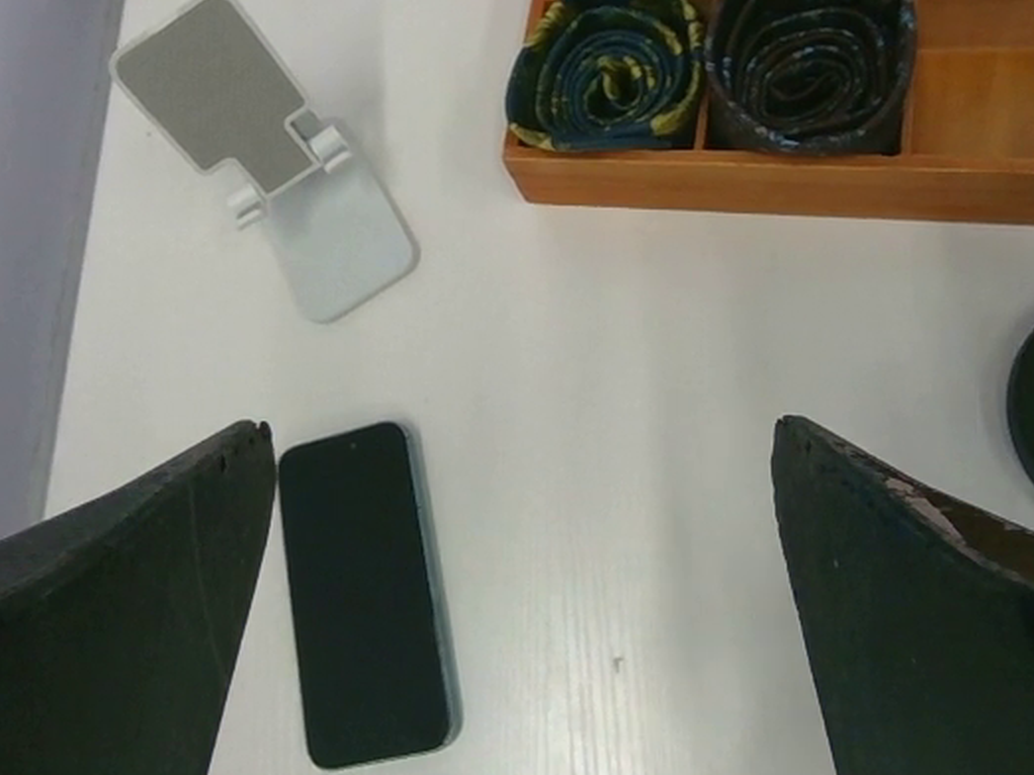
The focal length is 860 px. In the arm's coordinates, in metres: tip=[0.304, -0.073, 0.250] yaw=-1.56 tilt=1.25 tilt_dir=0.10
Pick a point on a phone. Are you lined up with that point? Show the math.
Phone: pixel (368, 627)
Spot straight below the gripper: (663, 564)
Error right in the image ≈ -0.132 m
Error up in the image ≈ -0.025 m
Image right, in the arm's axes = (cos(yaw), sin(yaw)) = (cos(-1.56), sin(-1.56)) = (0.011, -1.000)
Image up, in the arm's axes = (-sin(yaw), cos(yaw)) = (1.000, 0.011)
Move = error right × image right + error up × image up = -0.132 × (0.011, -1.000) + (-0.025) × (1.000, 0.011) = (-0.026, 0.132) m
Target = tip + move = (0.304, -0.073) + (-0.026, 0.132) = (0.278, 0.059) m
Distance to move = √((-0.026)² + 0.132²) = 0.135 m
Lined up (within 0.02 m)? 0.135 ≥ 0.02, so no
